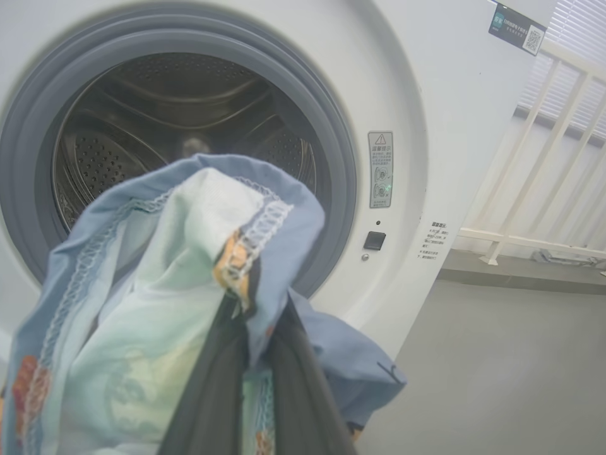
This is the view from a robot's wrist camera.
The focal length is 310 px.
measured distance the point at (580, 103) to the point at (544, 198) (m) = 0.41
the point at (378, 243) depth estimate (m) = 0.36
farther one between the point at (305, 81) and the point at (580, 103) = point at (580, 103)
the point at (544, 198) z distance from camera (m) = 1.47
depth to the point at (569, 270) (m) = 1.71
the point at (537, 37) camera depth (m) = 0.29
